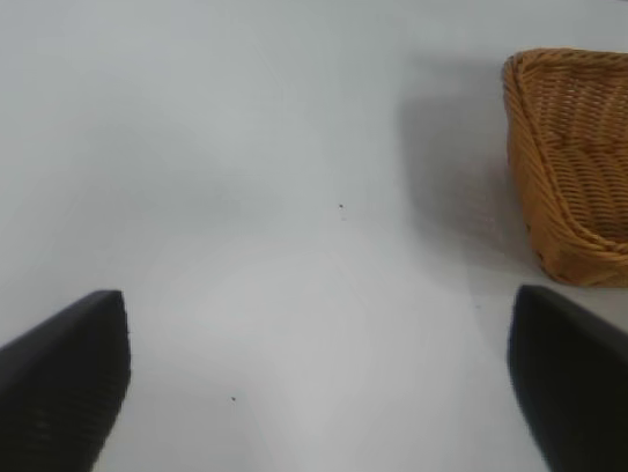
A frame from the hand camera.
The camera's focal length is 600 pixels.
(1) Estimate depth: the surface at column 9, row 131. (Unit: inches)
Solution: I'd say 19.0in.
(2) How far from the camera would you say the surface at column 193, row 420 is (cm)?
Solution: Maybe 35.9cm.
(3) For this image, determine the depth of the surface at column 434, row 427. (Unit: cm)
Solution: Looks like 36.6cm.
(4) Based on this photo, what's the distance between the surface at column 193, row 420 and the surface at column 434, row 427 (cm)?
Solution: I get 14.3cm.
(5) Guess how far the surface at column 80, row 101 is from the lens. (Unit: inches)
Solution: It's roughly 20.0in from the lens.
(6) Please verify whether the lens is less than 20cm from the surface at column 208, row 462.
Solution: No.
